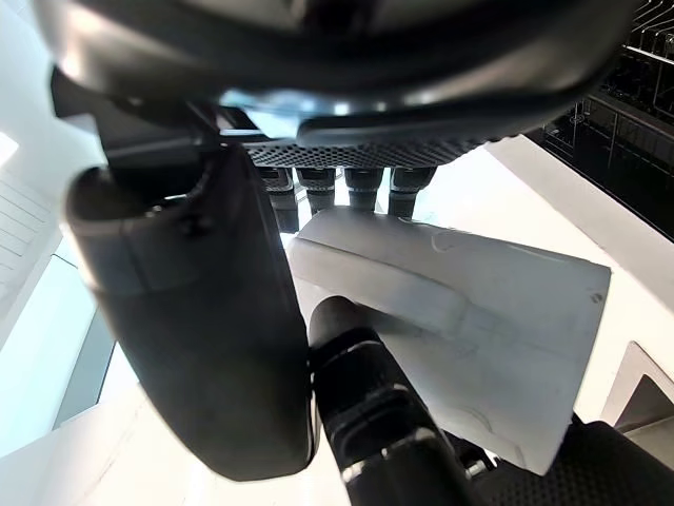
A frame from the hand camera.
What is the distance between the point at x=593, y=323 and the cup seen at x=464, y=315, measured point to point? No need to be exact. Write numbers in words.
three centimetres
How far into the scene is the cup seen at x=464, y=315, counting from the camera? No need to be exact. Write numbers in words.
eight centimetres
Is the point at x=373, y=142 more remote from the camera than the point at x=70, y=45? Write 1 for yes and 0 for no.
1
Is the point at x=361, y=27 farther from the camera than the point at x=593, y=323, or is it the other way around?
the point at x=593, y=323
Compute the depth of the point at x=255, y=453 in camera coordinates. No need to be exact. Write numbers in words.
seven centimetres
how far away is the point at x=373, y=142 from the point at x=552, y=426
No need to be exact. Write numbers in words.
seven centimetres
